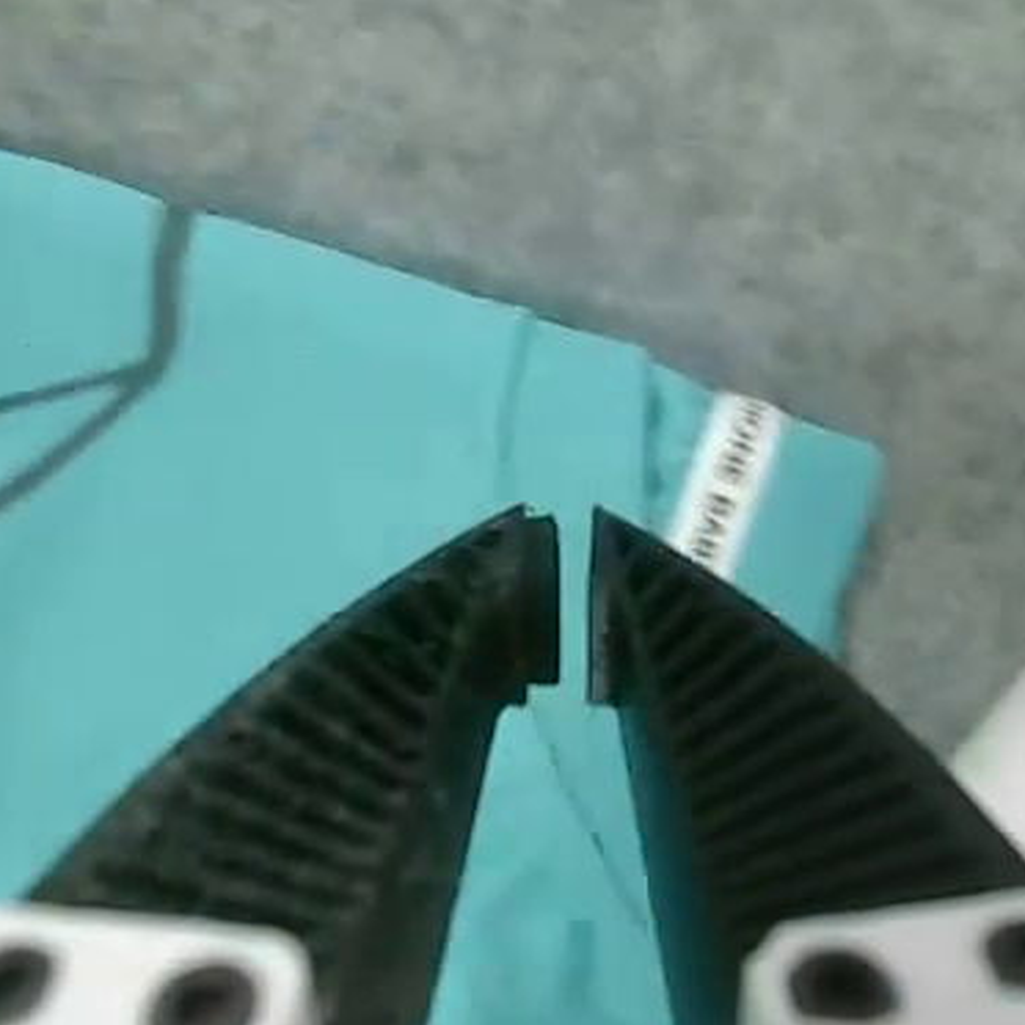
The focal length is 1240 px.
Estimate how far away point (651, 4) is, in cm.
19.1
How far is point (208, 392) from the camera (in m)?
0.189
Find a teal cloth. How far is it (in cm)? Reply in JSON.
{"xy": [100, 433], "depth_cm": 18.8}
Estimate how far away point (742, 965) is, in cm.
7.8
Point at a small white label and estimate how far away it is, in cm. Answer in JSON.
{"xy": [737, 453], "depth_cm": 19.6}
